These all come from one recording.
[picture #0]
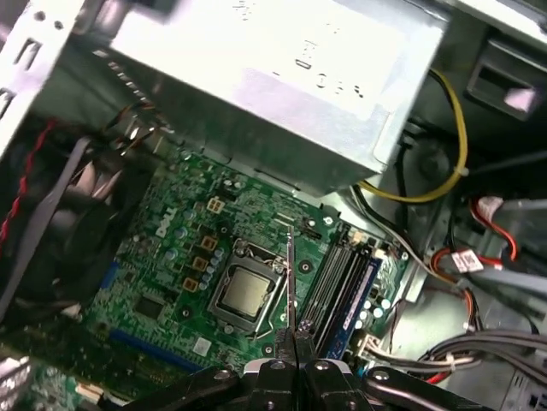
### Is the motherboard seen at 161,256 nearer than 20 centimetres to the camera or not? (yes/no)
No

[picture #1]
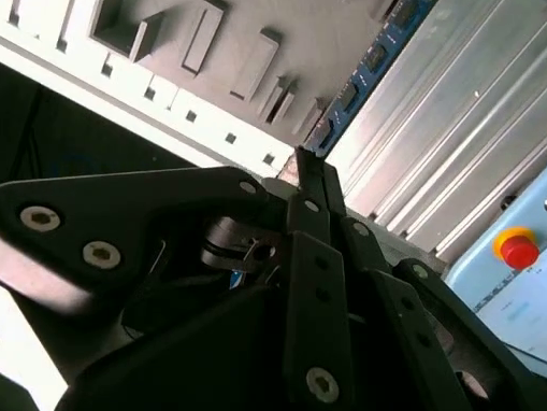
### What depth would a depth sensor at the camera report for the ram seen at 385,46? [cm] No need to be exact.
It's roughly 17 centimetres from the lens.

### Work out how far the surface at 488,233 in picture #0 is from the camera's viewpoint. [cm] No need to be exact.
Somewhere near 30 centimetres.

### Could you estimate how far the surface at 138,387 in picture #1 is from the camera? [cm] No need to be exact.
Its depth is about 6 centimetres.

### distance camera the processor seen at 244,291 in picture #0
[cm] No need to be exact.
Roughly 28 centimetres.

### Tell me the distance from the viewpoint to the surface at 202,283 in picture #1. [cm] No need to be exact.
The camera is 11 centimetres from the surface at 202,283 in picture #1.

